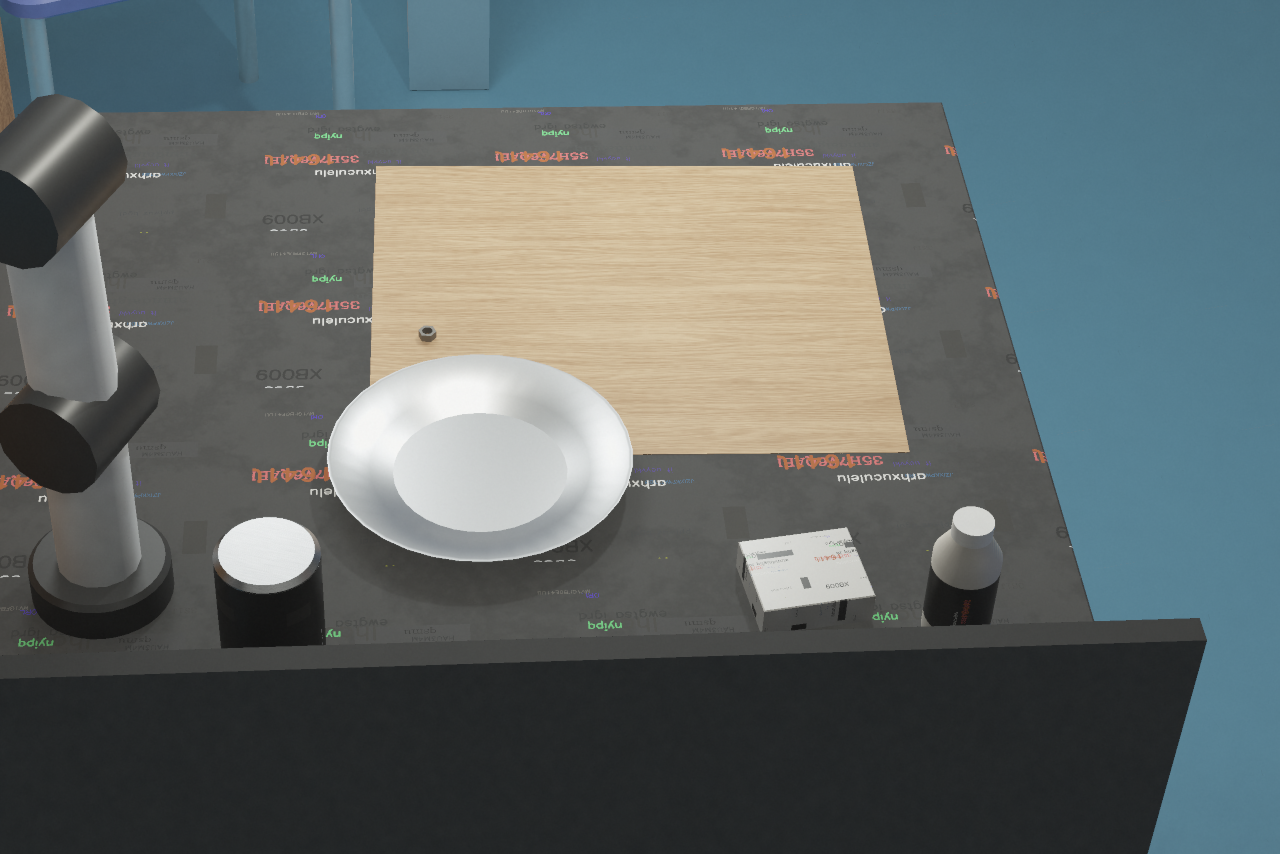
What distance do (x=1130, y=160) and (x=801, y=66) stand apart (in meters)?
0.50

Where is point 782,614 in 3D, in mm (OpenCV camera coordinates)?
(103, 136, 1869)

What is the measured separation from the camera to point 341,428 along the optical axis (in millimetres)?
1994

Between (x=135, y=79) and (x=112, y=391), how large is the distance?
6.554 ft

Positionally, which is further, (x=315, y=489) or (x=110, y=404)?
(x=315, y=489)

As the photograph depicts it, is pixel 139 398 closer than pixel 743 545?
Yes

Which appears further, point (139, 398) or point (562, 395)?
point (562, 395)

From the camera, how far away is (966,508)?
1833mm

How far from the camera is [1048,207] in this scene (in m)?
3.52

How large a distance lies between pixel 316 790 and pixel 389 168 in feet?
2.46

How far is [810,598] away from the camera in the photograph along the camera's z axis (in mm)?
1873

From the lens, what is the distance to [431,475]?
198.5 centimetres

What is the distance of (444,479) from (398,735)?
35.1 centimetres

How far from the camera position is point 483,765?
1696mm

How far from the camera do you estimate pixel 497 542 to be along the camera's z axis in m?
1.92

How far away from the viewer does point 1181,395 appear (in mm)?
3238

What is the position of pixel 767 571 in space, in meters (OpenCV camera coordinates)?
(0.094, 0.106, 1.892)
